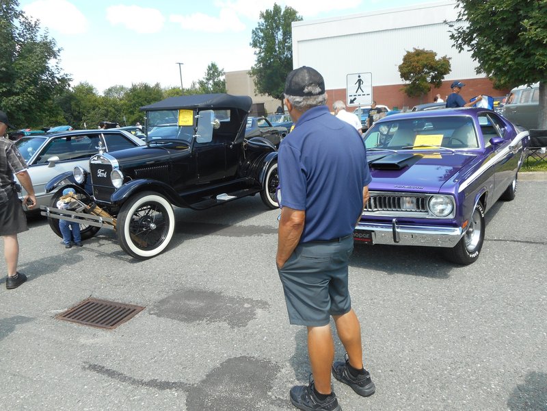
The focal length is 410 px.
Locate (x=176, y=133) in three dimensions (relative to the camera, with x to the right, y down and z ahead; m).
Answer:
(-1.57, -1.15, 6.65)

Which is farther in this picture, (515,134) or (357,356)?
(515,134)

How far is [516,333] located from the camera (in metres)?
3.13

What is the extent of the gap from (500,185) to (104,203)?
550cm

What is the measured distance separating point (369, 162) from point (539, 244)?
87.5 inches

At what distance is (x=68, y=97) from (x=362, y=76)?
1346 centimetres

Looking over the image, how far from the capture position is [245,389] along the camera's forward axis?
2.71 meters

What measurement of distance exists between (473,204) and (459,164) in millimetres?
541

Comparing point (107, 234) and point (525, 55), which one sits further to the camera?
point (525, 55)

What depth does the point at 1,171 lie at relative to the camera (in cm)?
463

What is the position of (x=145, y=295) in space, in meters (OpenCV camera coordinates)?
(-1.35, 0.95, 4.36)

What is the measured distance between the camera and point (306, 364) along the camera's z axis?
2.95 metres

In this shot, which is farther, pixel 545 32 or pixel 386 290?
pixel 545 32

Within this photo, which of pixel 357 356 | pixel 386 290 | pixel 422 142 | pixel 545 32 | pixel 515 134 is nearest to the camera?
pixel 357 356

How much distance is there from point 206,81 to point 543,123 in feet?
247

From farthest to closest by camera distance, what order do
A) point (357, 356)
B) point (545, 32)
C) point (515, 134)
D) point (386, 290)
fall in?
point (545, 32)
point (515, 134)
point (386, 290)
point (357, 356)

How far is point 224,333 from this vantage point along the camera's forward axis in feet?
11.3

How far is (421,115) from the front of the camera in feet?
18.7

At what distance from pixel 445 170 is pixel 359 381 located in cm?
272

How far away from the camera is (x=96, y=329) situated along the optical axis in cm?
372

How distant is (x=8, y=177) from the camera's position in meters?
4.72

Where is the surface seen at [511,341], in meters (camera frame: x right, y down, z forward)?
(1.75, 1.00, 3.04)

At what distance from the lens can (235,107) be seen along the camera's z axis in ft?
23.4
